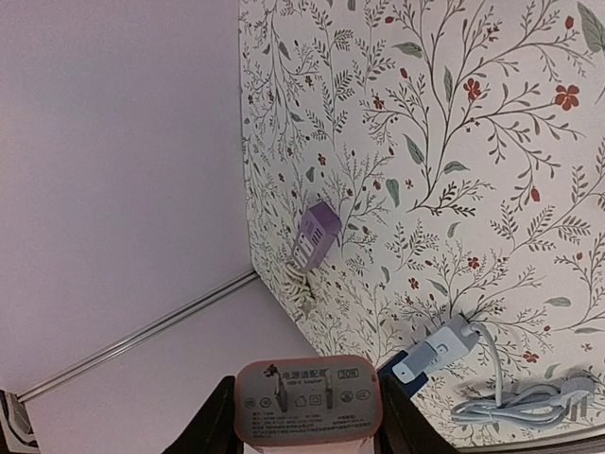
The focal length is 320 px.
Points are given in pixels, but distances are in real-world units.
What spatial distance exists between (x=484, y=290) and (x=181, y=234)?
0.631m

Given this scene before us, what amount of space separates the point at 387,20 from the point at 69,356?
1067mm

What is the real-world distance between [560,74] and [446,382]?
0.417 meters

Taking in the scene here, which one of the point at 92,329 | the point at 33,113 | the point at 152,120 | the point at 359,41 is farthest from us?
the point at 92,329

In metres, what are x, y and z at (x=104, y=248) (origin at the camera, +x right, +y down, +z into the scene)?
(-0.413, 0.048, 0.581)

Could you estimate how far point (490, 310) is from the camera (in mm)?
286

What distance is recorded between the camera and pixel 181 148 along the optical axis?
1.797 feet

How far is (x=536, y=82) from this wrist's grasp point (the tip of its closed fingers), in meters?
0.226

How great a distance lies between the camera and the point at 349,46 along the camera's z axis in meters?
0.290

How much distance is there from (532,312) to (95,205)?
2.159 ft

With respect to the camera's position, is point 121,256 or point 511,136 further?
point 121,256

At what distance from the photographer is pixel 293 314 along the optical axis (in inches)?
34.40

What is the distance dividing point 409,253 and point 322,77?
0.747 ft

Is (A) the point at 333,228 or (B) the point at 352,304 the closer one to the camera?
(A) the point at 333,228

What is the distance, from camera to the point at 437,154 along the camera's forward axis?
0.882 ft

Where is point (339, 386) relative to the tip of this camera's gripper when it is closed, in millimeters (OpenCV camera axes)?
(9, -9, -14)

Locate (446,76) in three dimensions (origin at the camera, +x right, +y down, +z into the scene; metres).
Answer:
(0.114, -0.119, 0.222)

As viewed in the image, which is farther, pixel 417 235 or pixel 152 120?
pixel 152 120

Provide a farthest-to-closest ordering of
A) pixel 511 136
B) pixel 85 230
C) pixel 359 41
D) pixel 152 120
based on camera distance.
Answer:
pixel 85 230, pixel 152 120, pixel 359 41, pixel 511 136

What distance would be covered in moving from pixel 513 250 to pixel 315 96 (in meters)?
0.281

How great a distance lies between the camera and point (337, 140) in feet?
1.245

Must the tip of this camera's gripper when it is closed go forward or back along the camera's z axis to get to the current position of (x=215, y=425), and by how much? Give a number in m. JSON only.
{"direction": "back", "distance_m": 0.028}

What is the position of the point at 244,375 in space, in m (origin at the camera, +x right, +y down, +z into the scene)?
(-0.017, 0.043, 0.085)

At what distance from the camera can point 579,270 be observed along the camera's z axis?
18.7cm

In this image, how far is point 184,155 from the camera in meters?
0.566

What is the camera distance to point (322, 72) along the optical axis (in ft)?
1.124

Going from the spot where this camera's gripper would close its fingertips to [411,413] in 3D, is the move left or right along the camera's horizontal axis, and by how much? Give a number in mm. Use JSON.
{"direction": "right", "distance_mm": 26}
